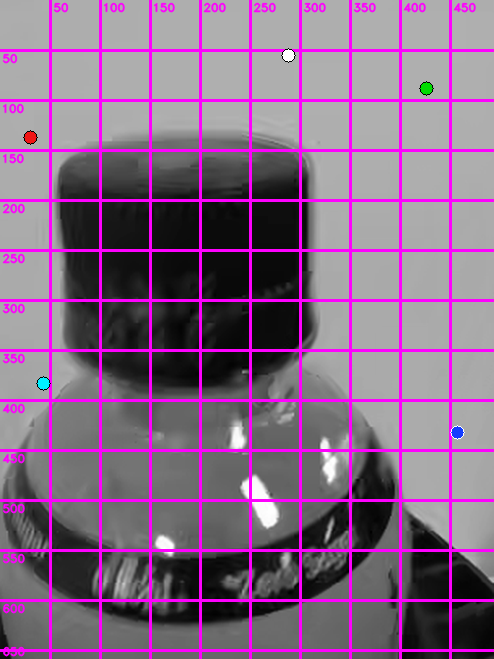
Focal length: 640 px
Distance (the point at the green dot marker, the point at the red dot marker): 201 millimeters
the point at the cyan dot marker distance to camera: 203 millimeters
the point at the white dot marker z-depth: 240 millimeters
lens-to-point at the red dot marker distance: 179 millimeters
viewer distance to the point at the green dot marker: 304 millimeters
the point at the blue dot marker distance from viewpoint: 432 millimeters
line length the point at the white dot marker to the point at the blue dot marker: 286 millimeters
